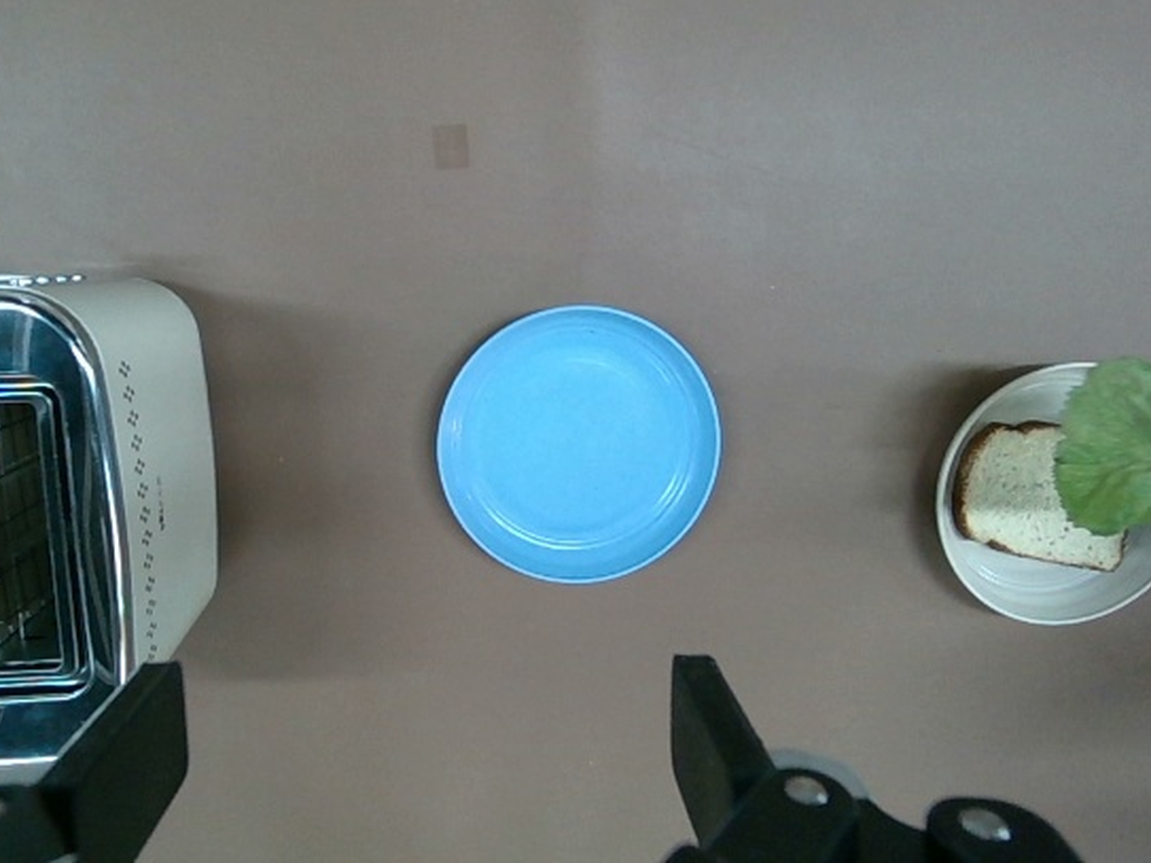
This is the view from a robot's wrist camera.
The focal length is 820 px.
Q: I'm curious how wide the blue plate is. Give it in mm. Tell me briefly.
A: Around 199 millimetres, I'd say.
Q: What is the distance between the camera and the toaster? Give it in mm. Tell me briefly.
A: Depth: 395 millimetres.
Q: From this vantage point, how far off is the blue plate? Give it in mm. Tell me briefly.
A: Estimated at 587 millimetres.
